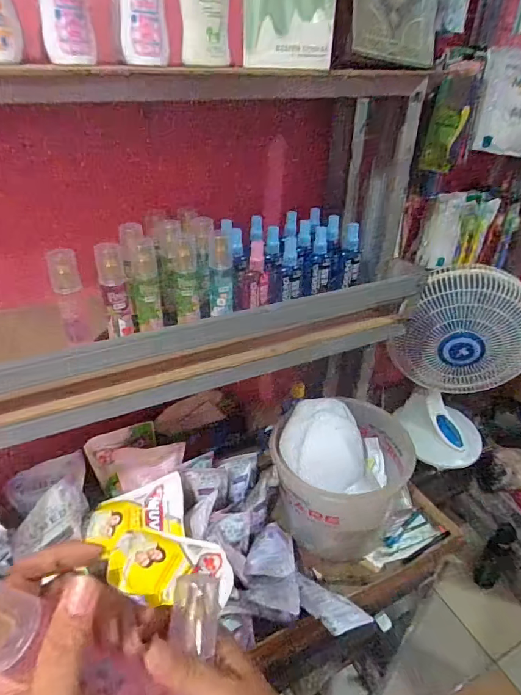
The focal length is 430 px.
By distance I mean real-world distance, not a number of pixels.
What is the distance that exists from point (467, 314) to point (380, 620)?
2.173ft

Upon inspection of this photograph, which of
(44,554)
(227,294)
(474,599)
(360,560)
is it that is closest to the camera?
(44,554)

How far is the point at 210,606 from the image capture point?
32.1 cm

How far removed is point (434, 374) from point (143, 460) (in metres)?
0.737

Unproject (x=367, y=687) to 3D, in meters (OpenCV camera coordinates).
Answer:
(0.326, 1.033, 1.302)

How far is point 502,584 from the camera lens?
1619 mm

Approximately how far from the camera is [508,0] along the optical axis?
0.810 meters

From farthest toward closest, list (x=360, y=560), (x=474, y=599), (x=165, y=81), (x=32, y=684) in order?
(x=474, y=599), (x=360, y=560), (x=165, y=81), (x=32, y=684)

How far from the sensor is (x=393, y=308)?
0.730m

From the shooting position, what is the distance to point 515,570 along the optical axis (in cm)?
156.0

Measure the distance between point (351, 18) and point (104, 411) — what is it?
61.0 centimetres

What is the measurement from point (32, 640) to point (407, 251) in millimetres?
1029

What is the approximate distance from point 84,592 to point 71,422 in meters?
0.405

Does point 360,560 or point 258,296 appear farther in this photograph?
point 360,560

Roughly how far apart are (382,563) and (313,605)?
19.0 centimetres

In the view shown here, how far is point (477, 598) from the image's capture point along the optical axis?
1.694 m

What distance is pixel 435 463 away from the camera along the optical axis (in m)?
1.268

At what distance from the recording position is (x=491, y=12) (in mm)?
832

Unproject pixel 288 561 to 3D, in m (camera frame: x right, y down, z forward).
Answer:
(0.049, 0.379, 0.758)

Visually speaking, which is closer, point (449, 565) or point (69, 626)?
point (69, 626)

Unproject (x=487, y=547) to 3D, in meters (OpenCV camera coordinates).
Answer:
(0.855, 0.754, 1.615)

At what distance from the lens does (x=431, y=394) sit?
121.1 centimetres

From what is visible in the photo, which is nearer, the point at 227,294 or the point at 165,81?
the point at 165,81
